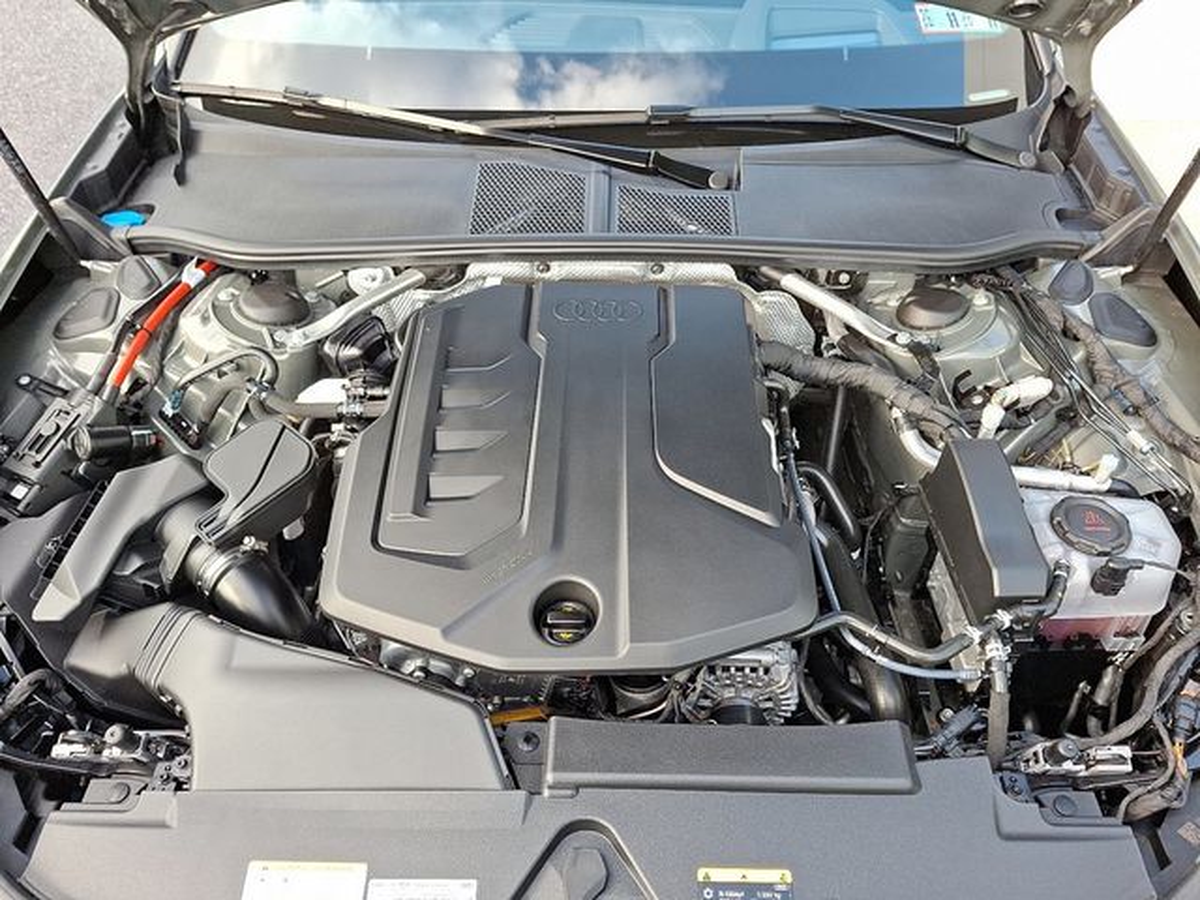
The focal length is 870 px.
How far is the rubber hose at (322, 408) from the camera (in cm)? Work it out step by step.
Opposite edges: (258, 402), (384, 410)
Actual size ≈ 17.2 cm
Size in the image = √((384 − 258)² + (410 − 402)²) = 126 px
Distance from the camera = focal length × actual size / size in the image = 870 × 17.2 / 126 = 118.8 cm
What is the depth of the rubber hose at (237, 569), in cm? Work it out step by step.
Opposite edges: (163, 516), (308, 641)
Actual size ≈ 23.8 cm
Size in the image = √((308 − 163)² + (641 − 516)²) = 191 px
Distance from the camera = focal length × actual size / size in the image = 870 × 23.8 / 191 = 108.4 cm
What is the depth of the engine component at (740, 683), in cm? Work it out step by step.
Opposite edges: (681, 702), (800, 702)
Actual size ≈ 14.9 cm
Size in the image = 800 − 681 = 119 px
Distance from the camera = focal length × actual size / size in the image = 870 × 14.9 / 119 = 108.9 cm
